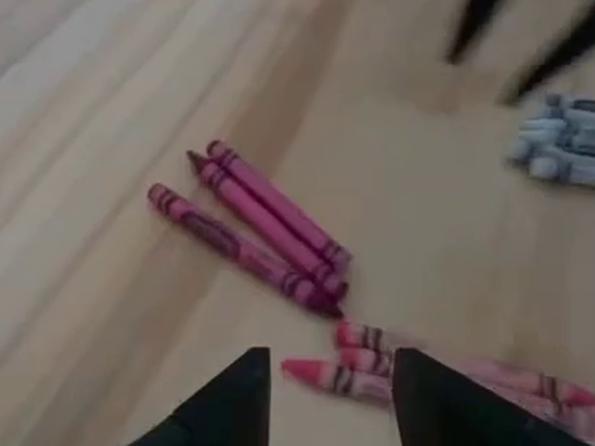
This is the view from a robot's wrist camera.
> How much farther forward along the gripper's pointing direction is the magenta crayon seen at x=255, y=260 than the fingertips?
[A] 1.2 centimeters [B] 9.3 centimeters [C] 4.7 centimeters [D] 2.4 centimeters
[B]
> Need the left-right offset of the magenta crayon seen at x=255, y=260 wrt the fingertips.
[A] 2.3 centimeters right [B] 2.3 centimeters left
[B]
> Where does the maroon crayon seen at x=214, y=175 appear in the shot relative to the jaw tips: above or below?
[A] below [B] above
[B]
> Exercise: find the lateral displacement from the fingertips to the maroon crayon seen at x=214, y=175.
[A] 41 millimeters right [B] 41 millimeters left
[B]
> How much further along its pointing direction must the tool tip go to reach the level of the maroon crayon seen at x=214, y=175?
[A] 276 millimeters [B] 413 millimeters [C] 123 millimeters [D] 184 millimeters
[C]
